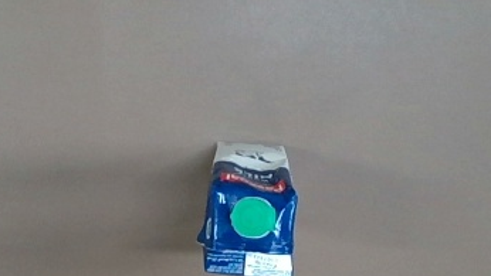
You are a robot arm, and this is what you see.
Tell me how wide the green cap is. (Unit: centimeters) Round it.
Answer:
about 4 cm
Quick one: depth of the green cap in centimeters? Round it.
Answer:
about 43 cm
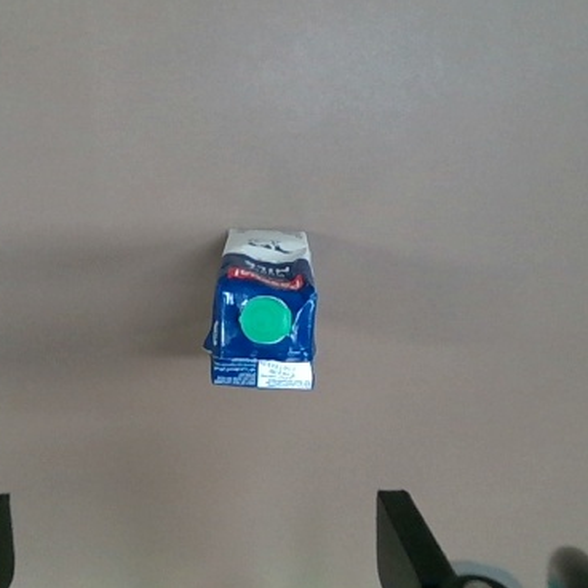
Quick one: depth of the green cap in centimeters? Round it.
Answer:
about 41 cm
